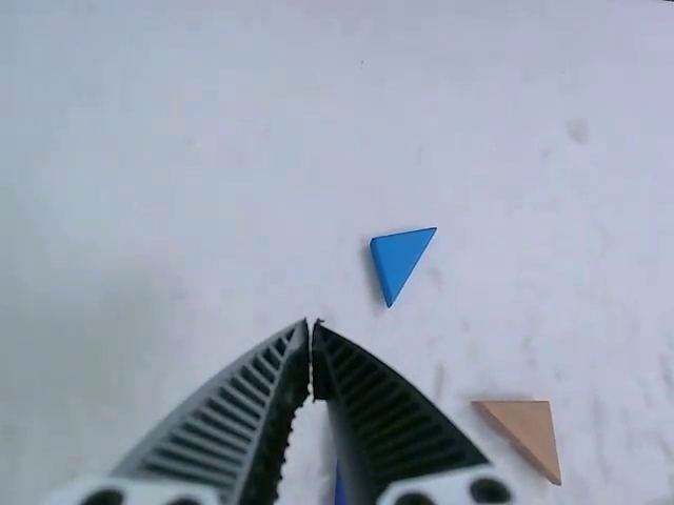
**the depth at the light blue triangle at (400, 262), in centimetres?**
~21.9 cm.

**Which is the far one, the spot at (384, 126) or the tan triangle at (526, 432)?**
The spot at (384, 126).

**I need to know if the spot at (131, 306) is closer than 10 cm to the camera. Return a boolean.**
False

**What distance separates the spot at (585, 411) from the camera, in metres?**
~0.215 m.

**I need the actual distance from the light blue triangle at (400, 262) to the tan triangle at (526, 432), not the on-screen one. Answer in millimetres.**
~89 mm.

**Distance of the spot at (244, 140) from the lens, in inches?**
~9.5 in.

